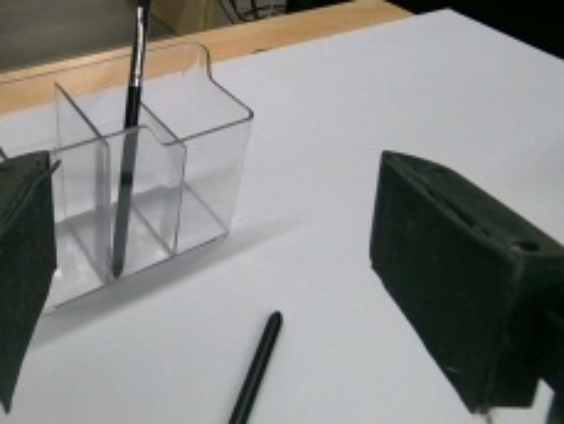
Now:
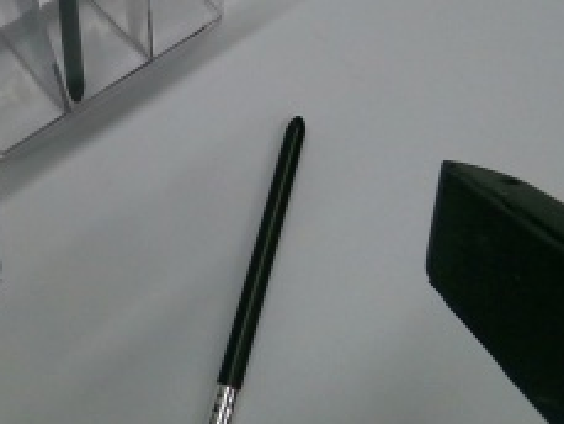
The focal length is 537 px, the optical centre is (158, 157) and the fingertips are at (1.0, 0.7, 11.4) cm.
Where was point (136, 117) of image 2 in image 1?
[156, 296]
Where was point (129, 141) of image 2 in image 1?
[149, 313]
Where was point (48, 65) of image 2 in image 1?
[103, 246]
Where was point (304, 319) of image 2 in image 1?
out of view
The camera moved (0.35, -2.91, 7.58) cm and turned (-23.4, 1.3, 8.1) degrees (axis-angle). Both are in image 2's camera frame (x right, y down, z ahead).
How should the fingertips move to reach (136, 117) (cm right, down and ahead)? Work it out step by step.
Same point in image 1: (156, 296)
Lens distortion: small
Corrected for the turn = (156, 296) rotated by (23.4, -1.3, -8.1) degrees = (148, 74)
Parallax in y = 74 − 117 = -43 px
Pixels from centre = 74 − 157 = -83 px
Depth = (focal length × move down − pixels from centre × move ahead) ÷ parallax = (537 × (-2.91) − (-83) × 7.58) ÷ (-43) = (-1562.67 − (-629.14)) ÷ (-43) = -933.53 ÷ (-43) = 21.7 cm
Right of the camera = (x − centre x) × depth ÷ focal length = (136 − 158) × 21.7 ÷ 537 = -0.9 cm
Down from the camera = (y − centre y) × depth ÷ focal length = (117 − 157) × 21.7 ÷ 537 = -1.6 cm
Offset = (right, down, depth) − fingertips = (-0.9, -1.6, 21.7) − (1.0, 0.7, 11.4) = (-1.9, -2.3, 10.3) cm
If I closed now, would that point be between the fingertips? no
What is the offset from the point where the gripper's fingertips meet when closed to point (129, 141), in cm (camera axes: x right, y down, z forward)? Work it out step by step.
Same point in image 1: (149, 313)
Lens distortion: small
Corrected for the turn = (149, 313) rotated by (23.4, -1.3, -8.1) degrees = (143, 90)
Parallax in y = 90 − 141 = -51 px
Pixels from centre = 90 − 157 = -67 px
Depth = (focal length × move down − pixels from centre × move ahead) ÷ parallax = (537 × (-2.91) − (-67) × 7.58) ÷ (-51) = (-1562.67 − (-507.86)) ÷ (-51) = -1054.81 ÷ (-51) = 20.7 cm
Right of the camera = (x − centre x) × depth ÷ focal length = (129 − 158) × 20.7 ÷ 537 = -1.1 cm
Down from the camera = (y − centre y) × depth ÷ focal length = (141 − 157) × 20.7 ÷ 537 = -0.6 cm
Offset = (right, down, depth) − fingertips = (-1.1, -0.6, 20.7) − (1.0, 0.7, 11.4) = (-2.1, -1.3, 9.3) cm
If I closed now, would that point be between the fingertips? no
